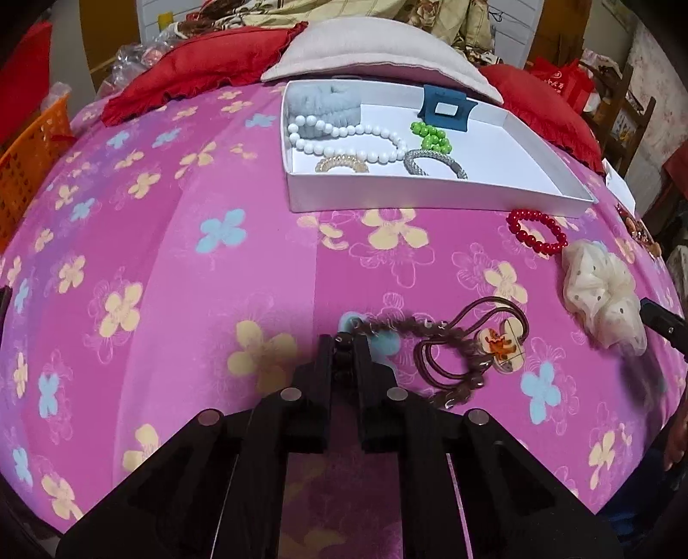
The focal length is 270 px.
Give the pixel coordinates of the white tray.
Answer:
(430, 200)

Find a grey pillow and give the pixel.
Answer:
(379,52)

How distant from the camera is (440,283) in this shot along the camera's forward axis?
156 mm

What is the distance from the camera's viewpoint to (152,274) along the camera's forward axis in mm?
144

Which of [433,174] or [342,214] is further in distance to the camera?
[433,174]

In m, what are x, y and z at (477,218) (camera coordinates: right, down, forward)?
(0.112, -0.051, 0.191)

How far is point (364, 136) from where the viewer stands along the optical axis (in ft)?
0.78

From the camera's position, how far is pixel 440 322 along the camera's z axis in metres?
0.14

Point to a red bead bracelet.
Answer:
(538, 234)

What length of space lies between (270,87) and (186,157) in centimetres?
20.4

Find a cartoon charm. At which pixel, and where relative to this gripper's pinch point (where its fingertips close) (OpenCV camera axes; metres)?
(501,344), offset (0.094, 0.002, 0.000)

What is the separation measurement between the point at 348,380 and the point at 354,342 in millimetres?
21

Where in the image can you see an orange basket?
(30,164)

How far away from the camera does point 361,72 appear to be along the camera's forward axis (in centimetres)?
34.2

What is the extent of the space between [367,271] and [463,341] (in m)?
0.07

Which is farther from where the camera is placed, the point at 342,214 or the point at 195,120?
the point at 195,120

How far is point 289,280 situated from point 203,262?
5.8 cm

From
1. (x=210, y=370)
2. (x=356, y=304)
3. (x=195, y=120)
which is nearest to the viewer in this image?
(x=210, y=370)

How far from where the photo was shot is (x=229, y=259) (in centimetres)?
15.4

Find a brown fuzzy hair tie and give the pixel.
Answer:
[439,344]

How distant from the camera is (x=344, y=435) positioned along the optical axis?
0.359 ft

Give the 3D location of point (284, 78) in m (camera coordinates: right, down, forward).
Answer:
(-0.089, -0.326, 0.327)

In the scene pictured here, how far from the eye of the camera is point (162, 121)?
10.40 inches
